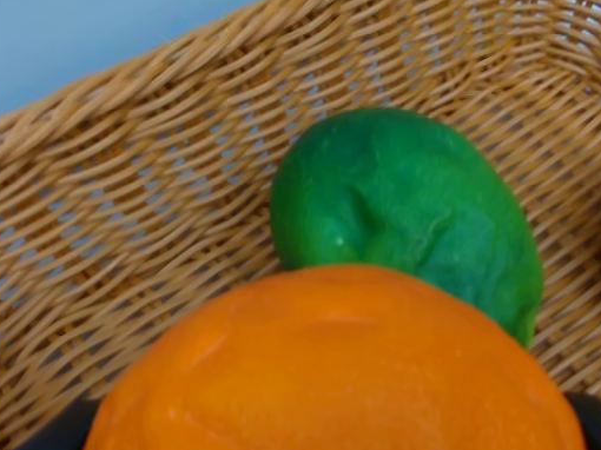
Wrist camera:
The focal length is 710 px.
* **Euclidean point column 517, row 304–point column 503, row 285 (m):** 0.006
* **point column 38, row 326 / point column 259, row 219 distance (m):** 0.085
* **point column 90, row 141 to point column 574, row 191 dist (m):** 0.178
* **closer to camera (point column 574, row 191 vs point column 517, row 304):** point column 517, row 304
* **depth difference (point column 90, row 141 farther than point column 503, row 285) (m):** 0.042
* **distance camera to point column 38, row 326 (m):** 0.239
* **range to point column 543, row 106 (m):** 0.296
